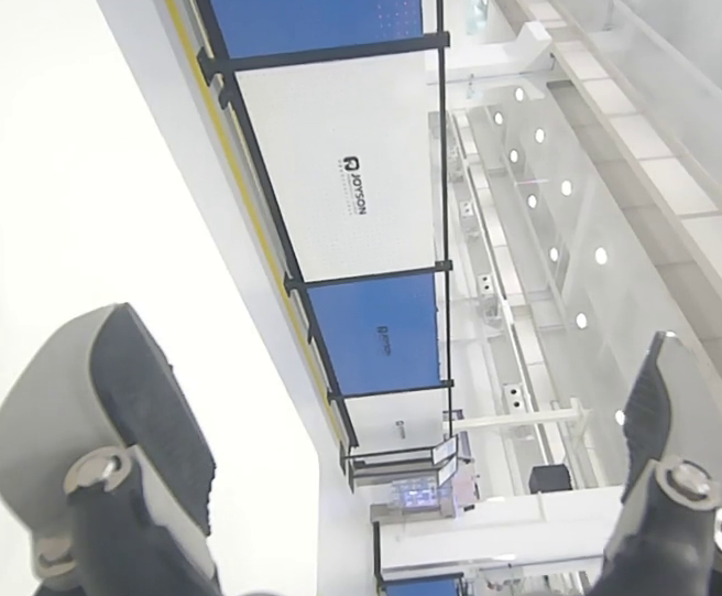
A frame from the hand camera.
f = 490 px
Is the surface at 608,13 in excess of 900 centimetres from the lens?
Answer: No
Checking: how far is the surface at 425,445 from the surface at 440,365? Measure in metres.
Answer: Approximately 0.731 metres
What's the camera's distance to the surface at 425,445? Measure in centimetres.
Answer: Approximately 321.8 centimetres
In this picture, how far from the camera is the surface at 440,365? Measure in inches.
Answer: Approximately 109.5 inches
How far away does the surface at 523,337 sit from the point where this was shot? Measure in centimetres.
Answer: Approximately 528.4 centimetres
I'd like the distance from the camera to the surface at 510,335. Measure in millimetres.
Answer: Approximately 5263 millimetres
